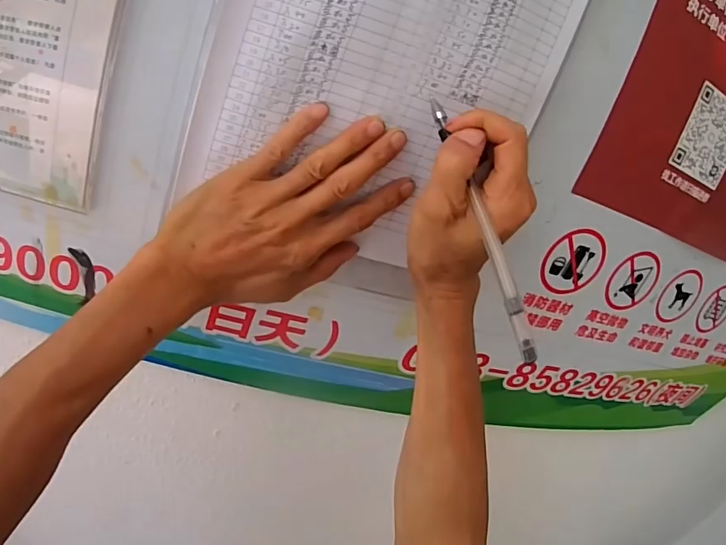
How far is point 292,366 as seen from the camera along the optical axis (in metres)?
0.426

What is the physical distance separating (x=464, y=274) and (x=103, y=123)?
0.244m

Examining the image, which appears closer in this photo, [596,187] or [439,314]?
[439,314]

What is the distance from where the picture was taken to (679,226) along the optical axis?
40.3cm

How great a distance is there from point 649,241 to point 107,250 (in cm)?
44.6

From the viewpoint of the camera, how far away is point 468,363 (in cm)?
34.7

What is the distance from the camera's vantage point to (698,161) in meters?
0.365

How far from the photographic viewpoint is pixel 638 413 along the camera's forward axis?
568mm

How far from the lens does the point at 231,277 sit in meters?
0.314

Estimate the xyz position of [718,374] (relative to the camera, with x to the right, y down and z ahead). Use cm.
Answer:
(47.3, 14.8, 54.9)

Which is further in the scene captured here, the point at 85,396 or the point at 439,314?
the point at 439,314

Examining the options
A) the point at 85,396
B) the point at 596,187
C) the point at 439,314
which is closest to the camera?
the point at 85,396

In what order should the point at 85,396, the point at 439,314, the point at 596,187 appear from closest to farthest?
the point at 85,396 < the point at 439,314 < the point at 596,187

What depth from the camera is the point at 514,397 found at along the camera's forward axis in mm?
490

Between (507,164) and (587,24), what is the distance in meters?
0.126

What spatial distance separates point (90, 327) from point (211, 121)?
142 millimetres

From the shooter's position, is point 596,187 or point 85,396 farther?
point 596,187

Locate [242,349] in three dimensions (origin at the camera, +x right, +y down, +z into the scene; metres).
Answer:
(-0.096, 0.064, 0.407)

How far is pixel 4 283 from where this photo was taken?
1.113 feet

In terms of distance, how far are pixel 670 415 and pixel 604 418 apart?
153 mm

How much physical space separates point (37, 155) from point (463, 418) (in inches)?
13.28

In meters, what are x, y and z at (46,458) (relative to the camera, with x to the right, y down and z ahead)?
(-0.168, 0.109, 0.231)

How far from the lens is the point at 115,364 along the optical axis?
270mm
